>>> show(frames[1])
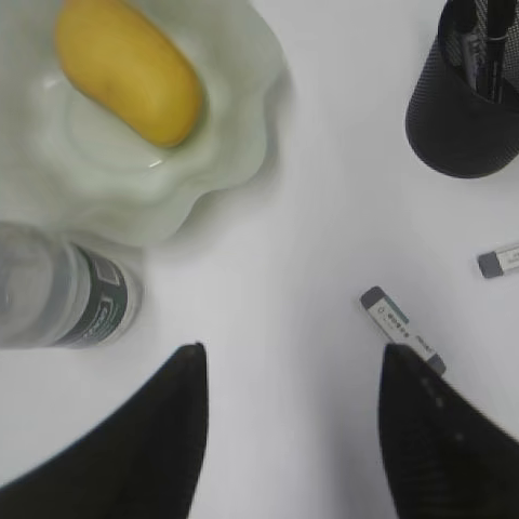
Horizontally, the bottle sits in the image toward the left.
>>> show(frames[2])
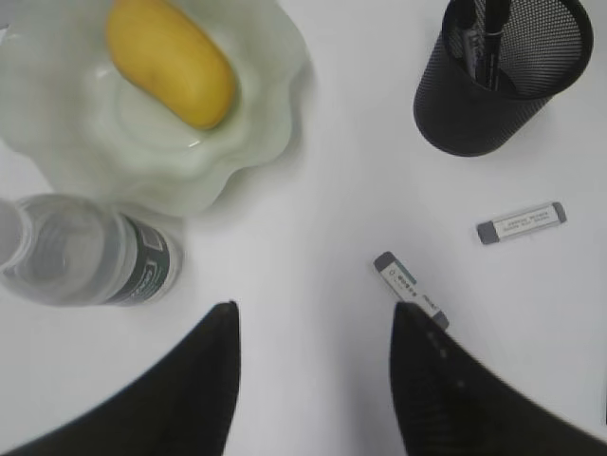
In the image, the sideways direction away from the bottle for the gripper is right.
